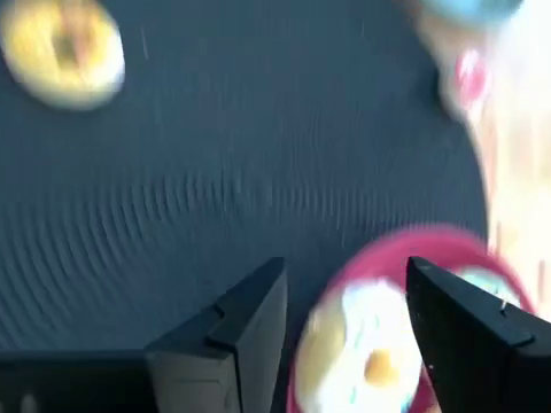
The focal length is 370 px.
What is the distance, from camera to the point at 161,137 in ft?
0.671

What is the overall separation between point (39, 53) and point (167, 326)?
13.8 cm

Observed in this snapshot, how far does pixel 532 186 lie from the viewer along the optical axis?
0.297 m

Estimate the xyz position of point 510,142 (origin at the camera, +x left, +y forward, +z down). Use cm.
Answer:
(-19.9, 29.6, -5.4)

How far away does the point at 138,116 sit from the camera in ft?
0.664

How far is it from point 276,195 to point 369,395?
115mm

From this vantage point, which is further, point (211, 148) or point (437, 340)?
point (211, 148)

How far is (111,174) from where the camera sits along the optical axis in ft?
0.636

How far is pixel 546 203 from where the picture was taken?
300 millimetres

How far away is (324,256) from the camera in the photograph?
223 millimetres

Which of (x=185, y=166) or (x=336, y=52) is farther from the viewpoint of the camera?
(x=336, y=52)

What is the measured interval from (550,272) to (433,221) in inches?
5.12

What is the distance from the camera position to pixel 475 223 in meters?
0.268

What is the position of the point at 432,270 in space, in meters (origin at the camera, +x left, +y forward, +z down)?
(-0.039, 0.090, 0.016)

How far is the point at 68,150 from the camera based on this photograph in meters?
0.189

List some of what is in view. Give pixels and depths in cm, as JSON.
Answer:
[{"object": "cream donut", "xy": [365, 349], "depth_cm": 16.8}]

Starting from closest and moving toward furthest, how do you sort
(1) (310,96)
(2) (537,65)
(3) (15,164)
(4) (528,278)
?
1. (3) (15,164)
2. (1) (310,96)
3. (4) (528,278)
4. (2) (537,65)

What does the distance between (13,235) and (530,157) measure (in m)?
0.365
